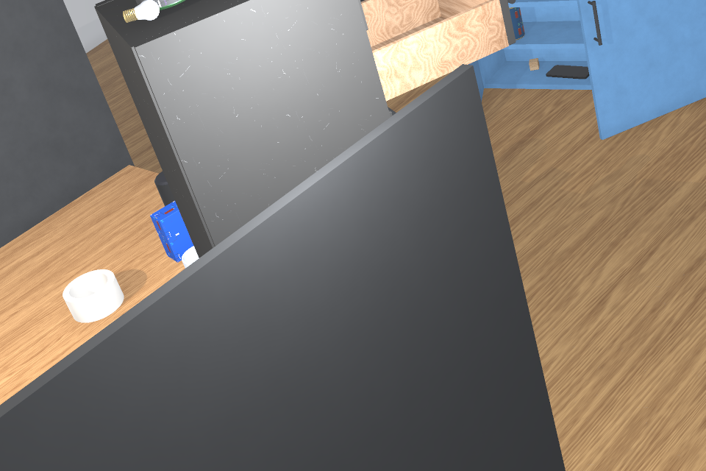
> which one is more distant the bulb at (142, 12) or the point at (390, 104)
point at (390, 104)
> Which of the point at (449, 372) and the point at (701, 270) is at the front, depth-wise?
point at (449, 372)
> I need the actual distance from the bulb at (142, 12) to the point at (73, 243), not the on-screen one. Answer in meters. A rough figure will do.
0.9
